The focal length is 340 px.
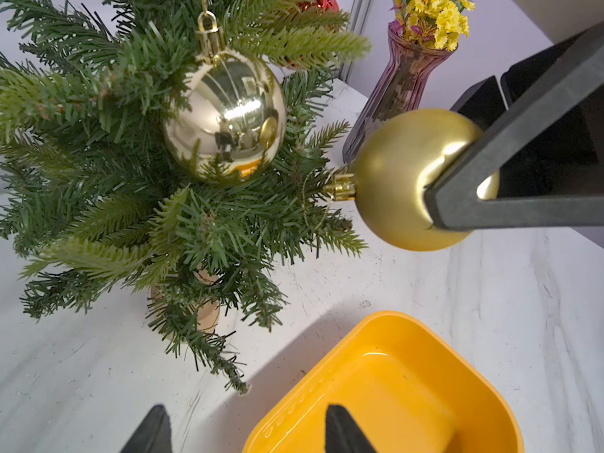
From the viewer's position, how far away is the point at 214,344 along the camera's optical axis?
22.4 cm

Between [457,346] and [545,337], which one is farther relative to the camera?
[545,337]

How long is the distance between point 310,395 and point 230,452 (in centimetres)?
9.3

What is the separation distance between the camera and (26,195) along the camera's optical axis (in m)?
0.215

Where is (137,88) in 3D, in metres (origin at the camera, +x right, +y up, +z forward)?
(-0.068, 0.053, 0.134)

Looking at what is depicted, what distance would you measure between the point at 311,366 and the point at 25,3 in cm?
38.2

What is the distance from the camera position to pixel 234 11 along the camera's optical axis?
17.6 cm

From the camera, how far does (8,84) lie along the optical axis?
0.138m

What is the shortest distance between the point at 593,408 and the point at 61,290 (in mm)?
567

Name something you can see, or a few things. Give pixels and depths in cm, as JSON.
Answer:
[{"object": "matte gold ornament", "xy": [397, 181], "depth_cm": 14.4}, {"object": "yellow tray", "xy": [507, 436], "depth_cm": 33.1}, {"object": "shiny mirrored ornament", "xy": [224, 118], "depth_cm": 14.1}]

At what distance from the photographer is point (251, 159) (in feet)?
0.503

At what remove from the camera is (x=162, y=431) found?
0.077 meters

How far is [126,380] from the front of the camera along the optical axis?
0.334 metres

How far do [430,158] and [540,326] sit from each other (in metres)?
0.476

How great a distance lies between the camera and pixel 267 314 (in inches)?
7.14

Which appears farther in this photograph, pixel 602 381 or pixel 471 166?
pixel 602 381

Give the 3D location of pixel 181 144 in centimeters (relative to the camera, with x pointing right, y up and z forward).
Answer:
(-5.4, 3.4, 14.6)

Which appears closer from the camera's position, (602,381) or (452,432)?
(452,432)
